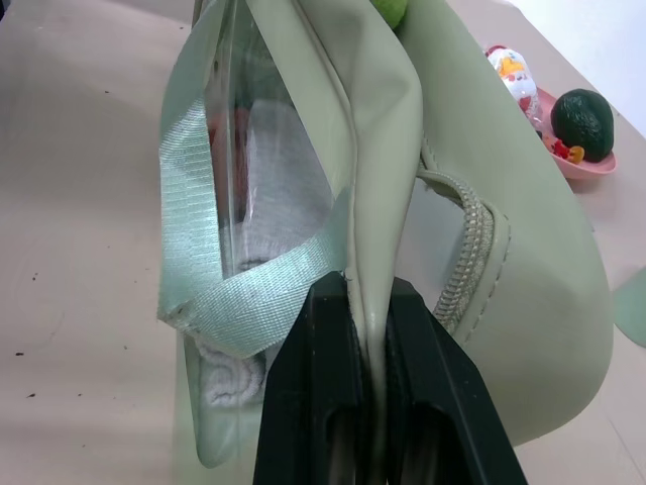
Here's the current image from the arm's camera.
camera-to-point at (321, 112) minus camera-to-point at (365, 227), in centimetres?
About 3.5 centimeters.
In this picture, how far from the camera is the point at (459, 196), in centimetres?
About 9.5 centimeters.
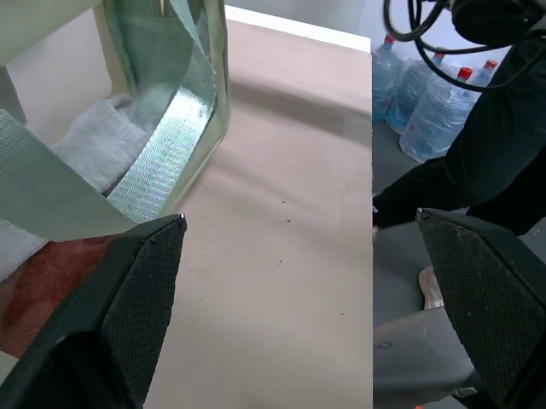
camera-to-point at (270, 125) minus camera-to-point at (180, 170), in centimetres?
About 12.8 centimeters.
In this picture, how far from the camera is the point at (314, 296), in centimetres?
About 20.9 centimeters.
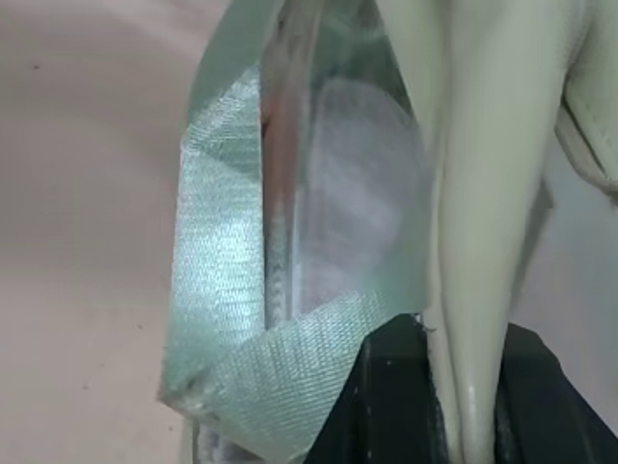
camera-to-point at (65, 232) minus camera-to-point at (489, 239), in centimetres?
About 17.4 centimeters.
In this picture, how far from the camera is the point at (154, 7), in centimetres?
About 36.3 centimeters.
